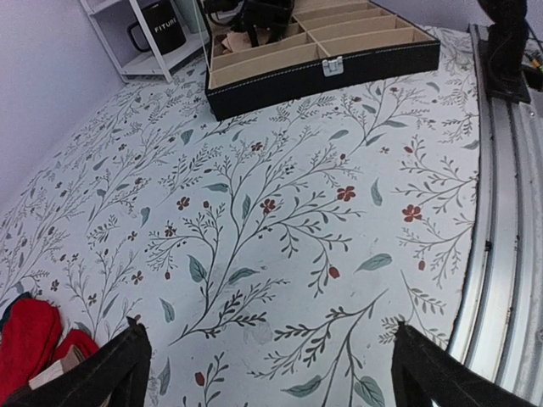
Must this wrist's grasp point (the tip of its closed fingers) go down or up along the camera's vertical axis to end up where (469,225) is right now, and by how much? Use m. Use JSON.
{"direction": "up", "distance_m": 0.030}

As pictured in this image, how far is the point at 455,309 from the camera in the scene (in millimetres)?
171

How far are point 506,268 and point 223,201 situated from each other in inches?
10.55

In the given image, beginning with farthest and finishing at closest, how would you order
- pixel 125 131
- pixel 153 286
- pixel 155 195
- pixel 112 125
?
pixel 112 125 → pixel 125 131 → pixel 155 195 → pixel 153 286

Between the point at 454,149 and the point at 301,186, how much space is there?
0.168 metres

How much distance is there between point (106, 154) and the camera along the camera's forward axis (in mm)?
418

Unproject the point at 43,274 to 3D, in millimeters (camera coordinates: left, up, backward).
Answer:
(296, -98, -292)

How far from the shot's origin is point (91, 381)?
0.057 meters

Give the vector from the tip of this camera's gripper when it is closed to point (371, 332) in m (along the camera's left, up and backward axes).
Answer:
(-0.071, -0.042, -0.086)

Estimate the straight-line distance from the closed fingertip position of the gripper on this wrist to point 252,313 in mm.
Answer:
124

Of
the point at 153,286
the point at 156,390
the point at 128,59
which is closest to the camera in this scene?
the point at 156,390

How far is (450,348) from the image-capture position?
0.508 feet

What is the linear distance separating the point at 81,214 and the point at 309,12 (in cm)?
53.1

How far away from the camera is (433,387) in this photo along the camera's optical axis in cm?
6.2

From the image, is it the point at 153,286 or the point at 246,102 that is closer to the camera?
the point at 153,286

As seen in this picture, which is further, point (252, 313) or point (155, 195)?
point (155, 195)

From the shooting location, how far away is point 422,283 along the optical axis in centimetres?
19.1

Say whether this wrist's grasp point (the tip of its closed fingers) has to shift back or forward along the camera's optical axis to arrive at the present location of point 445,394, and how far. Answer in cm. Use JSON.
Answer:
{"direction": "back", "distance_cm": 3.9}

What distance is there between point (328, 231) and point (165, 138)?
277mm

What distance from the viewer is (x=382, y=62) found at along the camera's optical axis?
0.340 meters

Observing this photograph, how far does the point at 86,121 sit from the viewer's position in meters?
0.542

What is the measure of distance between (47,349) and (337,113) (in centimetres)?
41.8

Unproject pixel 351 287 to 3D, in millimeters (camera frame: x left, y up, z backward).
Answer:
(-62, -66, -204)

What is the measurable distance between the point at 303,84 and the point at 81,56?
1.728 ft

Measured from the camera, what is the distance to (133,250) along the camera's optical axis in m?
0.278

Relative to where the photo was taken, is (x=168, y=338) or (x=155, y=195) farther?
(x=155, y=195)

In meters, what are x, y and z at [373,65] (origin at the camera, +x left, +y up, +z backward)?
(-0.140, 0.179, -0.342)
